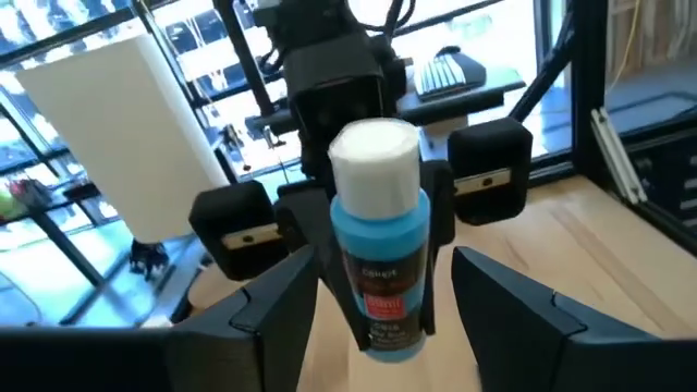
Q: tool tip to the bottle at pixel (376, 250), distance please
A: 0.005 m.
